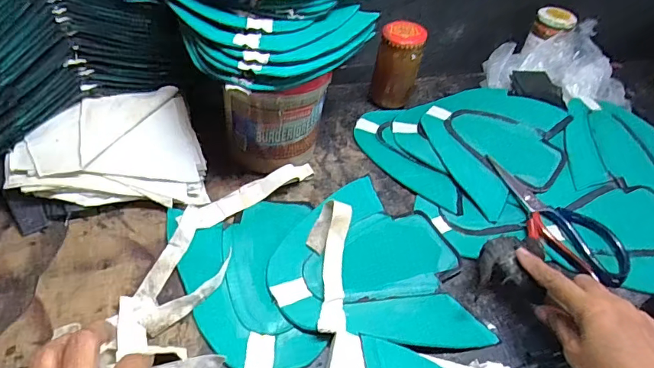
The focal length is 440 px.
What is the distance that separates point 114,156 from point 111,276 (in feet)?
0.39

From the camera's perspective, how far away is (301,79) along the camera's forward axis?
41.4 centimetres

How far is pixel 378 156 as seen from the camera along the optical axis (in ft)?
1.90

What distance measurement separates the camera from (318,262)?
1.420 ft

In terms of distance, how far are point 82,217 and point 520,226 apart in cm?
47.4

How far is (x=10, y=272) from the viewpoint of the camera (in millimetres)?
397

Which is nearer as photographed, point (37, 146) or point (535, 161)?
point (37, 146)

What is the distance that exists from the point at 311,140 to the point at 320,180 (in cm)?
5.0

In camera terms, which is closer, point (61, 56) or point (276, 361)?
point (276, 361)

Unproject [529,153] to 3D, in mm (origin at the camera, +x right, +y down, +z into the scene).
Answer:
(259, -39, 568)

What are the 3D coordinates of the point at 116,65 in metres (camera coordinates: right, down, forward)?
(-0.227, -0.128, 0.480)

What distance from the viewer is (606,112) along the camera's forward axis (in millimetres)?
639

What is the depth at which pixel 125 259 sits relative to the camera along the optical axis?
422mm

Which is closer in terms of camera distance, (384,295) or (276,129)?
(384,295)

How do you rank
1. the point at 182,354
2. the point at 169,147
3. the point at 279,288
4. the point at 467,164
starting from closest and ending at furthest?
the point at 182,354
the point at 279,288
the point at 169,147
the point at 467,164

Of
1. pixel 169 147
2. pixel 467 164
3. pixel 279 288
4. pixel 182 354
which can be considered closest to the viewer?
pixel 182 354

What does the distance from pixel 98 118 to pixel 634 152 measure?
2.186 feet

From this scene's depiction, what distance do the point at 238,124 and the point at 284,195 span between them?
95 mm

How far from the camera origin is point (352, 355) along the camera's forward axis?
362mm

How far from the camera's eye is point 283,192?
512 mm

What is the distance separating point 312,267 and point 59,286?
0.23 meters

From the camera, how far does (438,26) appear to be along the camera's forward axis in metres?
0.71

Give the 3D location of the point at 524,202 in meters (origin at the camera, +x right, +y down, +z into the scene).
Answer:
(0.231, 0.022, 0.519)
